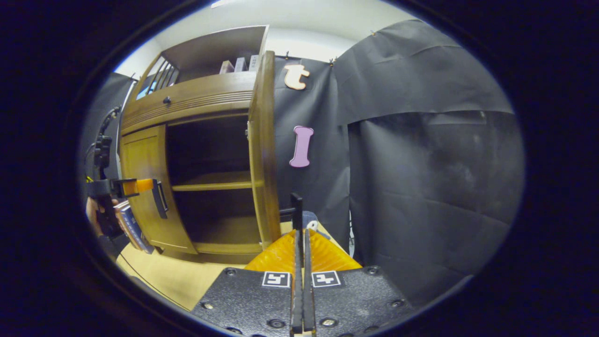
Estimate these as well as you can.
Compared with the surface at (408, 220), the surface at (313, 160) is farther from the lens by 55.9 centimeters.
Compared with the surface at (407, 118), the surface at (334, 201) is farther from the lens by 64.2 centimeters.
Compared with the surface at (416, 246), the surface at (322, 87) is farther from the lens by 57.3 centimeters.
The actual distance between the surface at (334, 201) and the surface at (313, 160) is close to 40.0 centimeters.
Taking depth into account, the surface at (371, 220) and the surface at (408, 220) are 26.5 centimeters apart.
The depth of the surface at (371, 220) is 74.9 centimeters.
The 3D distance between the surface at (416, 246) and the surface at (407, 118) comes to 63.6 centimeters.
